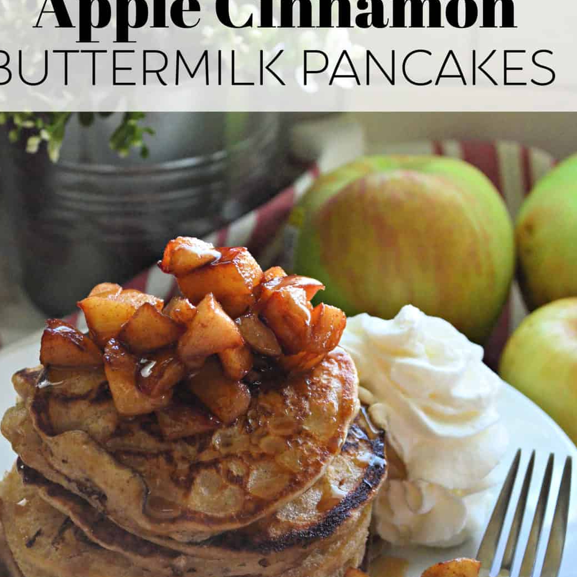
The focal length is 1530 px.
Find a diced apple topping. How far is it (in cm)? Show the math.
Location: (197, 334)
Edge pixels: (40, 357), (342, 312)
Span in the image = sqrt((342 - 40)^2 + (357 - 312)^2) = 305 px
Physical span ≈ 8.7 cm
Depth = focal length * physical span / span in the image = 1530 * 8.7 / 305 = 43.6 cm
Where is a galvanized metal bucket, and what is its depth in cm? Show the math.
Location: (132, 196)
Edge pixels: (18, 239), (279, 140)
Span in the image = sqrt((279 - 18)^2 + (239 - 140)^2) = 279 px
Physical span ≈ 11.5 cm
Depth = focal length * physical span / span in the image = 1530 * 11.5 / 279 = 63.1 cm
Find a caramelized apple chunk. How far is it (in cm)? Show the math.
Location: (225, 280)
Edge pixels: (180, 288), (261, 274)
Span in the image = sqrt((261 - 180)^2 + (288 - 274)^2) = 82 px
Physical span ≈ 2.3 cm
Depth = focal length * physical span / span in the image = 1530 * 2.3 / 82 = 42.9 cm
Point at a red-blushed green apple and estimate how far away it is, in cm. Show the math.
Location: (409, 240)
Edge pixels: (292, 214), (512, 264)
Span in the image = sqrt((512 - 292)^2 + (264 - 214)^2) = 226 px
Physical span ≈ 9.1 cm
Depth = focal length * physical span / span in the image = 1530 * 9.1 / 226 = 61.6 cm
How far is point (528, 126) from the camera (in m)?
0.75
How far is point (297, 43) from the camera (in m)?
0.57
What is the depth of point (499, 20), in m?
0.72
